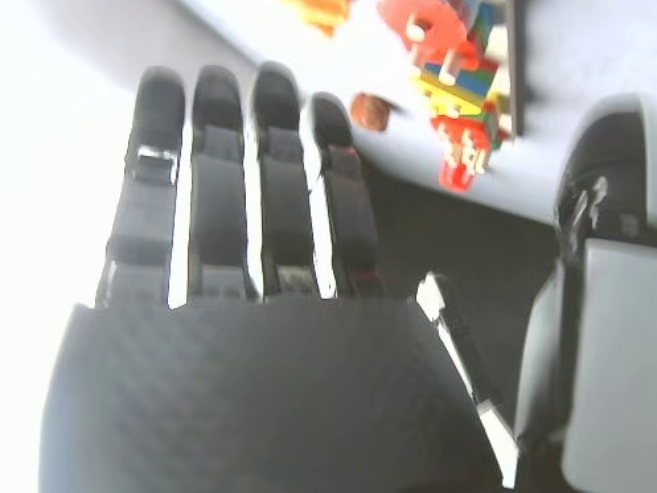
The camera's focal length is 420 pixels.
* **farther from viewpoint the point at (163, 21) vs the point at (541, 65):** the point at (163, 21)
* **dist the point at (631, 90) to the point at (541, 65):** 6 cm
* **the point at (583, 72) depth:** 26 cm
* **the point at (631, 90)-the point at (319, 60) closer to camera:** the point at (631, 90)
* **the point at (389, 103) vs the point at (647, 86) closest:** the point at (647, 86)
